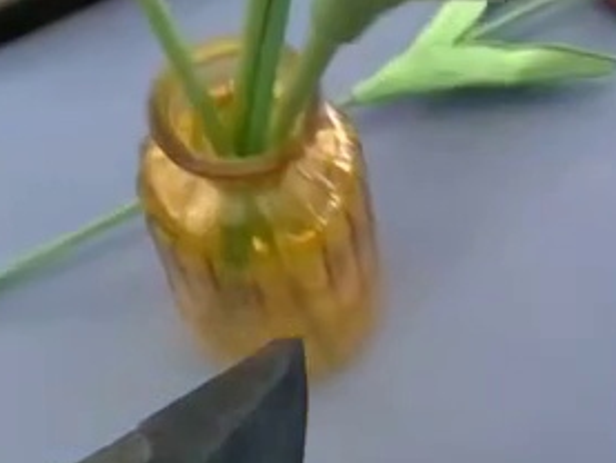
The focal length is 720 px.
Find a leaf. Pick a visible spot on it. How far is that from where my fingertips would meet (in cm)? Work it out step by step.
Where the fingertips would meet: pixel (472, 374), depth: about 11.0 cm
Leaf: pixel (430, 70), depth: about 27.5 cm
Forward = object depth - fingertip depth = 27.5 - 11.0 = 16.5 cm
Right of the fingertips: about -0.1 cm
Down from the fingertips: about -8.7 cm
Distance = sqrt(forward^2 + right^2 + down^2) = sqrt(16.5^2 + (-0.1)^2 + (-8.7)^2) = 18.7 cm
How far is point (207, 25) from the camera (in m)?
0.29
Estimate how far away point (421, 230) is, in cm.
26.4
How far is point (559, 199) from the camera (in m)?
0.27
